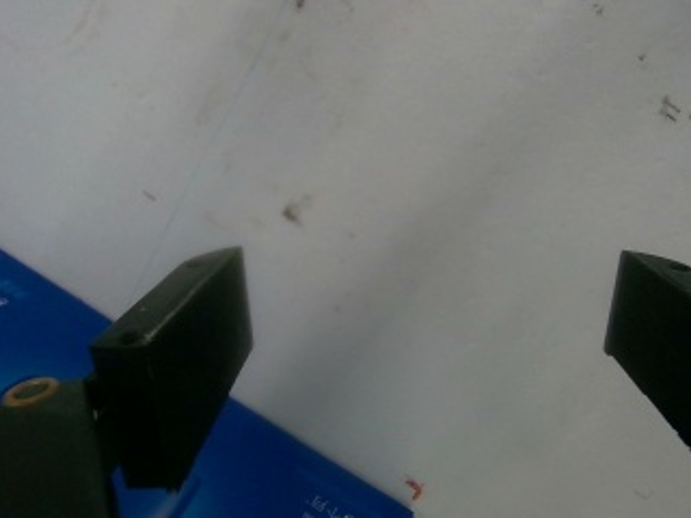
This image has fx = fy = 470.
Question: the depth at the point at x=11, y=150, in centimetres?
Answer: 19.7 centimetres

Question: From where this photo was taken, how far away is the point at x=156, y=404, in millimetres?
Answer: 73 millimetres

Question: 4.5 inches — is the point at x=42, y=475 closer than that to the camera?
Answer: yes

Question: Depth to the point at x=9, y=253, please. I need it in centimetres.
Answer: 20.8 centimetres

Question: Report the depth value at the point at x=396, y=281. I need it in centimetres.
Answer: 18.8 centimetres

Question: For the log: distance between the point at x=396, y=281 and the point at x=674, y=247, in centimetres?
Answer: 10.8 centimetres

